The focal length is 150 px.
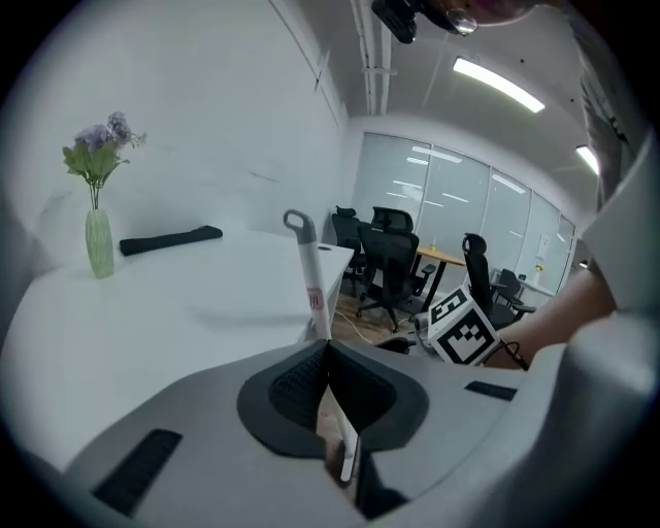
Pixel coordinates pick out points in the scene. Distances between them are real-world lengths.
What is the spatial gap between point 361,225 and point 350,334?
89.0 cm

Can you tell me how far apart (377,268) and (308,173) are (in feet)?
3.27

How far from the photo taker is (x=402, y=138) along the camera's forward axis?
5.695 ft

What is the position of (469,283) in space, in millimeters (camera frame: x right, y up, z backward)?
(2259, -278, -1974)

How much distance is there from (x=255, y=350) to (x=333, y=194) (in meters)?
2.19

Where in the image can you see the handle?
[307, 269]

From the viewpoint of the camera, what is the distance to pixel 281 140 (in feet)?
2.55

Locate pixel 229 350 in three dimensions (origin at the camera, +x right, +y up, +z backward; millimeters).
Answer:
(-97, -83, -128)

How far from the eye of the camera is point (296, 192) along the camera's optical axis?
1.14m

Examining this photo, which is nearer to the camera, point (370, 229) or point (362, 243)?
point (370, 229)

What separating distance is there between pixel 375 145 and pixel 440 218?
1.39 m

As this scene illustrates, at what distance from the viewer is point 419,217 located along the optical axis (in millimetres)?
1977

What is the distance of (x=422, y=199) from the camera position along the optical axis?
75.11 inches

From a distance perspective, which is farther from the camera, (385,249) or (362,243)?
(362,243)

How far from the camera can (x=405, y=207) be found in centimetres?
200.7

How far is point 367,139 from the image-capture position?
1864 millimetres

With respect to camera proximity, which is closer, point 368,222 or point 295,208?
point 295,208

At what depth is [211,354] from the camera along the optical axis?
11.7cm
